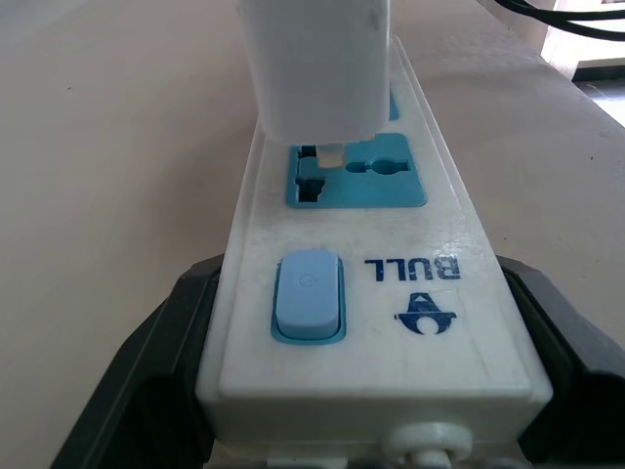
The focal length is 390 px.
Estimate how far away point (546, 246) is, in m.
0.121
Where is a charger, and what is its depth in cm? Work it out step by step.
Pixel: (317, 68)
Edge pixels: (251, 72), (389, 72)
Apparent size = 389 - 251 = 138 px
Physical size ≈ 2.5 cm
Depth = focal length * physical size / apparent size = 390 * 2.5 / 138 = 7.1 cm
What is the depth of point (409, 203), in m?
0.087
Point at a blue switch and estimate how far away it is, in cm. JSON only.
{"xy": [310, 296], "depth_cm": 6.6}
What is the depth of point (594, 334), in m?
0.061
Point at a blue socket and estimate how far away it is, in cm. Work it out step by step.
Pixel: (356, 176)
Edge pixels: (289, 172), (416, 170)
Apparent size = sqrt((416 - 289)^2 + (172 - 170)^2) = 127 px
Physical size ≈ 3.2 cm
Depth = focal length * physical size / apparent size = 390 * 3.2 / 127 = 9.8 cm
